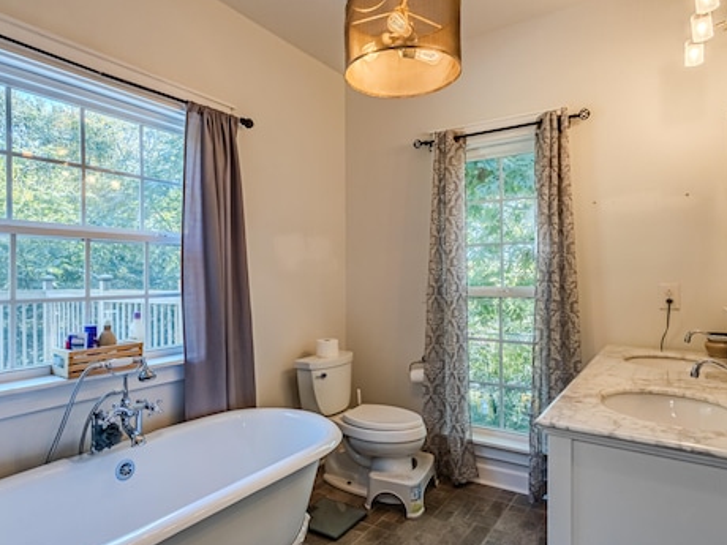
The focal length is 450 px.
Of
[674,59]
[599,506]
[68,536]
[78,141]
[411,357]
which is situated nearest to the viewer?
[599,506]

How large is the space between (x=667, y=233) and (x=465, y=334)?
1.16 meters

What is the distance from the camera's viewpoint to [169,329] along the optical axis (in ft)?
7.54

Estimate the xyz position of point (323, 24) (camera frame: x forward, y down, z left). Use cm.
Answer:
(269, -147, 24)

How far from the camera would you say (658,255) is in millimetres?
2311

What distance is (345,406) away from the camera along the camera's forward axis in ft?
9.53

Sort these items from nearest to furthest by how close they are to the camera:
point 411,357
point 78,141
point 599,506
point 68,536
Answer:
1. point 599,506
2. point 68,536
3. point 78,141
4. point 411,357

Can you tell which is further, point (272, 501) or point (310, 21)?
point (310, 21)

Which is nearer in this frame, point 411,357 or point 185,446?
point 185,446

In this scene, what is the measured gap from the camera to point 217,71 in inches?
96.2

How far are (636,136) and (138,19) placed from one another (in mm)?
2519

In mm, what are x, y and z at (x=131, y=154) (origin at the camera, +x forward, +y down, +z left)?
(2152, -570, 1124)

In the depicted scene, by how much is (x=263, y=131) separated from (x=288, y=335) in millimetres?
1269

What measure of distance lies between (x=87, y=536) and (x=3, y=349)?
776mm

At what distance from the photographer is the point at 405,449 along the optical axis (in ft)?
7.92

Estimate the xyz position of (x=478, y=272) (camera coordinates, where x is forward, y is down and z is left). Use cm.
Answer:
(287, 1, -73)

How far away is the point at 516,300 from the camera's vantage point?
2771 millimetres

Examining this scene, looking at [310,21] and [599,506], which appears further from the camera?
[310,21]

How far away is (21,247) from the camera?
174cm

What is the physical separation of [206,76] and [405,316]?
189 centimetres

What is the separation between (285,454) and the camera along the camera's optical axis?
85.5 inches

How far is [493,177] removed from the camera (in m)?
2.84

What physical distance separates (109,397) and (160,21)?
177 cm
